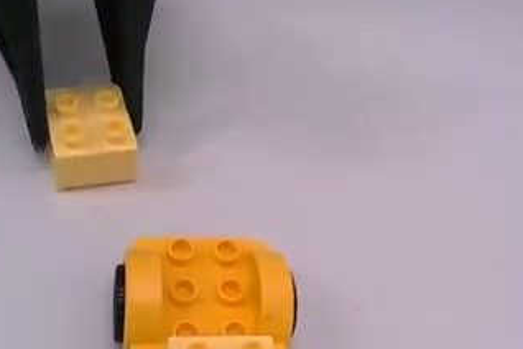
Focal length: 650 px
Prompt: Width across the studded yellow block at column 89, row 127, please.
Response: approximately 3.2 cm

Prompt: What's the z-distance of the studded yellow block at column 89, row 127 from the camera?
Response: approximately 25.0 cm

